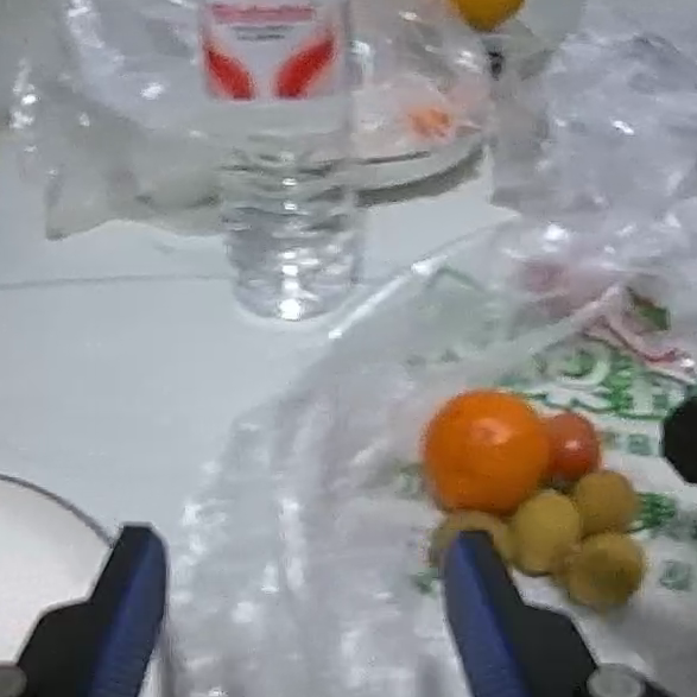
the orange near (485, 442) - width: 44 mm
the white plate near (23, 555) depth from viewpoint: 227 mm
spatial distance the white plate near (23, 555) to the orange near (485, 442): 158 mm
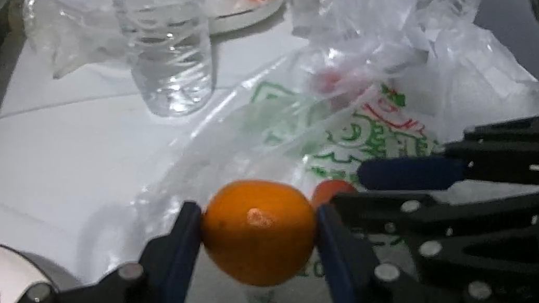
the orange near (257, 227) depth from viewpoint: 102 mm
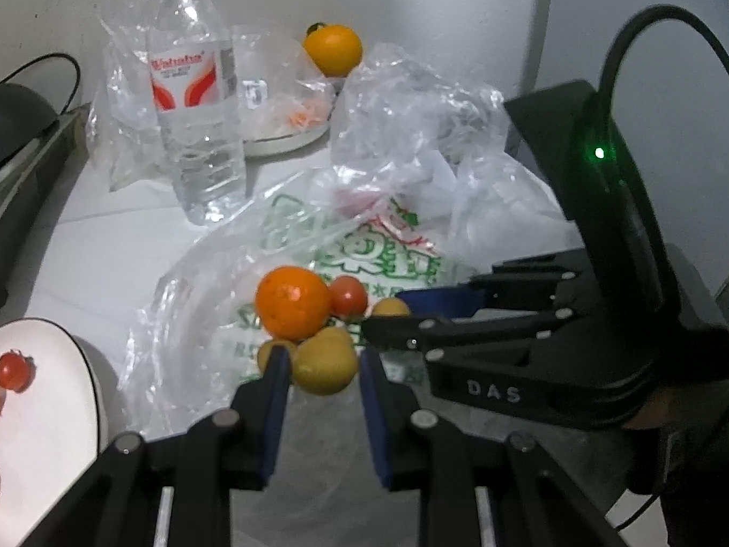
the orange near (292, 300) depth from viewpoint: 174 mm
